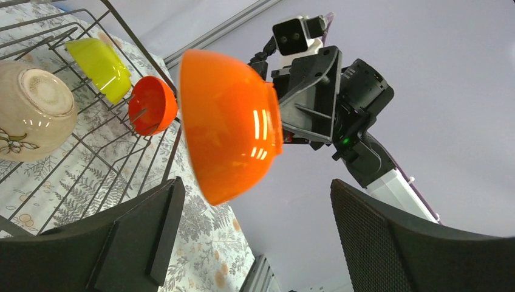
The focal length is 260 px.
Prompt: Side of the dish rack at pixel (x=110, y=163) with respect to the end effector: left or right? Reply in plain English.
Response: Left, as far as I can tell.

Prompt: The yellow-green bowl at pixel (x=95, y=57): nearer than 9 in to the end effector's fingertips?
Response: no

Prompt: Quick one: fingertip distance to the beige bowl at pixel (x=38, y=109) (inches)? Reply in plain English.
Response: Something like 10.5 in.

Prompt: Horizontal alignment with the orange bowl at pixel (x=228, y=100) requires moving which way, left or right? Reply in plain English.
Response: Should be left.

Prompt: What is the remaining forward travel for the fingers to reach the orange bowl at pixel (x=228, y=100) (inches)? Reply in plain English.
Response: Around 1.5 in forward.

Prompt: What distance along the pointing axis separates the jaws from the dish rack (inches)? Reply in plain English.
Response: That'd be 7.3 in.

